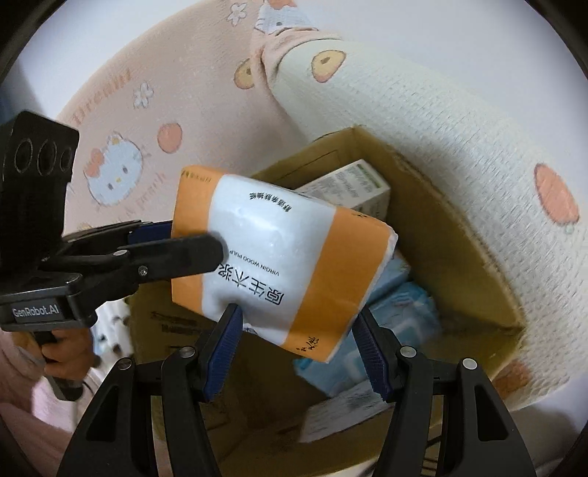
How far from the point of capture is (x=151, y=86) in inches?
12.19

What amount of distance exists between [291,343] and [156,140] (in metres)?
0.495

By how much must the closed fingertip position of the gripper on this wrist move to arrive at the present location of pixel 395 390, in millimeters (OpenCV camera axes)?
(34, 13, -69)

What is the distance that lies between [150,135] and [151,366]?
19.45 inches

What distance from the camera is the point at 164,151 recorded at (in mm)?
413

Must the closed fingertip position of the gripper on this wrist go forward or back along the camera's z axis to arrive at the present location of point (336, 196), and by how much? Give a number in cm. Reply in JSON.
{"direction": "forward", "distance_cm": 7.5}

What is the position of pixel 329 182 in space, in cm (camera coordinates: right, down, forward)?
(3.7, -6.3, 21.5)

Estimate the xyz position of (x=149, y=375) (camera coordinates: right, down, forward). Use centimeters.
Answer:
(-5.4, 4.8, 6.2)

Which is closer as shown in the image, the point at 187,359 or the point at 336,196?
the point at 187,359

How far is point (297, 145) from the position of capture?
0.417 metres

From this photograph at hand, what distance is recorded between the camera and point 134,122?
34.0cm

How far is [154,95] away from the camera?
32.5 cm

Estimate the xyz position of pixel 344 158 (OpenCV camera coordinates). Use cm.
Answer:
(6.0, -10.4, 24.7)

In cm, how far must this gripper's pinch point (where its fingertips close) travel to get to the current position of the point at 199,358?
6.7

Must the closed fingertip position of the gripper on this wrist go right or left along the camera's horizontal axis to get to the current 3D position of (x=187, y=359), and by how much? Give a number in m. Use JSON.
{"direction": "left", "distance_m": 0.041}

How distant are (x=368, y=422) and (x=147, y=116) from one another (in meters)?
0.587

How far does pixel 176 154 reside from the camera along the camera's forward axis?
0.426m

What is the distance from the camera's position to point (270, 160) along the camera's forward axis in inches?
17.83

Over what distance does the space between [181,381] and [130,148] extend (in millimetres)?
515

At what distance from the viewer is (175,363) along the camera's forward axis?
0.221ft

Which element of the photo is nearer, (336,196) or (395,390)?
(395,390)

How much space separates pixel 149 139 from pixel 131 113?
0.080m

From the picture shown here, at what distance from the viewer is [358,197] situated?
19.8cm

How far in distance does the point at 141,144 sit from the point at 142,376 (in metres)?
0.501

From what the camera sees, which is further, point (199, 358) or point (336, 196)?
point (336, 196)
